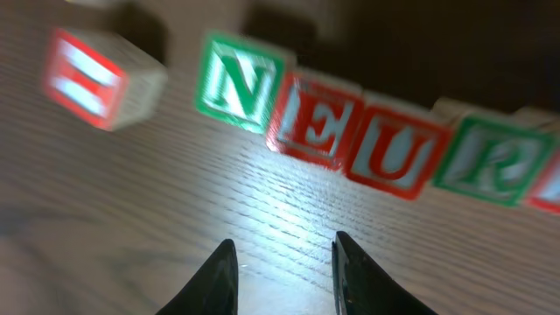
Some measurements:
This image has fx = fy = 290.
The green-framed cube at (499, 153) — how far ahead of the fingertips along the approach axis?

14 mm

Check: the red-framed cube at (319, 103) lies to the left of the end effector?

no

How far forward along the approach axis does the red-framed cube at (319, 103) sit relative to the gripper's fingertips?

27 mm

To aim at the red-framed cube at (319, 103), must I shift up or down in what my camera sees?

up

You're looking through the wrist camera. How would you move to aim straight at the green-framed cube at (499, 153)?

right 74 mm / up 33 mm

